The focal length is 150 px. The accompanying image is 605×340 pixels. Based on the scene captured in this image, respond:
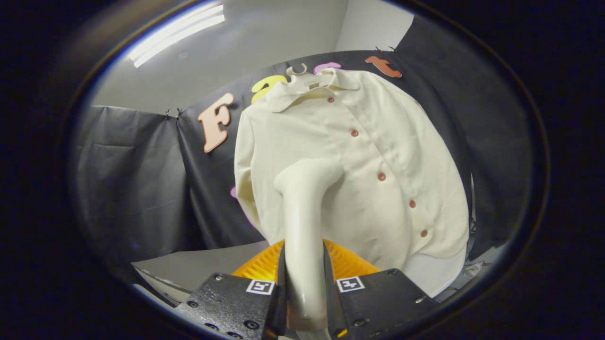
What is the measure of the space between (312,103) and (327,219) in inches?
10.16

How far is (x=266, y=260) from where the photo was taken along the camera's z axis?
0.321 feet

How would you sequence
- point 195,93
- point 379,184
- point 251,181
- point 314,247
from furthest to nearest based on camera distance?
point 195,93, point 251,181, point 379,184, point 314,247

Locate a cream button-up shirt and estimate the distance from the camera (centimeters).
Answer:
(364,156), 24.9 centimeters

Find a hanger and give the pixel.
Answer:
(300, 79)

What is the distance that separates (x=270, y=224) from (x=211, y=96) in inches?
40.63

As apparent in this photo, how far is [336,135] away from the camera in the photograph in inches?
10.43

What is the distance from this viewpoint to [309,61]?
2.355 ft

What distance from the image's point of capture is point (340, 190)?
240 millimetres

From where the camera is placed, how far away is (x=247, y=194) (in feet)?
0.871

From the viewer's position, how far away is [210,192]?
25.50 inches

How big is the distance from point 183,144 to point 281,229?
882 mm

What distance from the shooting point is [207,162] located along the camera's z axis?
2.177ft

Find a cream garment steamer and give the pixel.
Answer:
[305, 213]

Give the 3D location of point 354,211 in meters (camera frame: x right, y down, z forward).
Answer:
(0.075, 0.063, 0.228)

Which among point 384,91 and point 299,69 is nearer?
point 384,91

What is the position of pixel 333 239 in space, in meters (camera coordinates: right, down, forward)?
(0.042, 0.111, 0.219)

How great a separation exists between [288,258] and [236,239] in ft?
2.189

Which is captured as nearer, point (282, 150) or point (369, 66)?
point (282, 150)

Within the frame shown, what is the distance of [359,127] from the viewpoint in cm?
26.3
